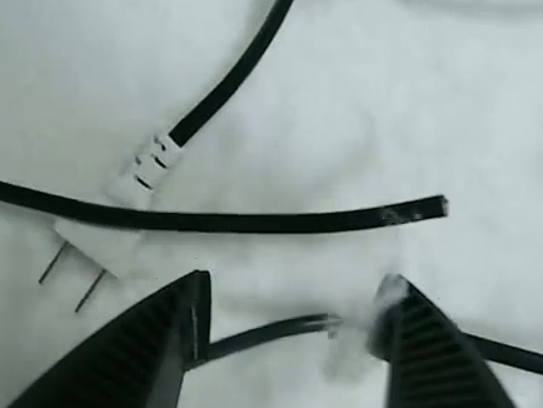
Query: In this picture, how far from the camera is pixel [483, 26]? Answer in centimeters. Round it. Digits only.
Result: 14
Query: How far away does pixel [290, 252] sit from the point where this was shot? Answer in centimeters. Round it. Digits only.
Result: 16
Query: the camera and pixel [3, 120] less than 11 cm apart?
Result: no
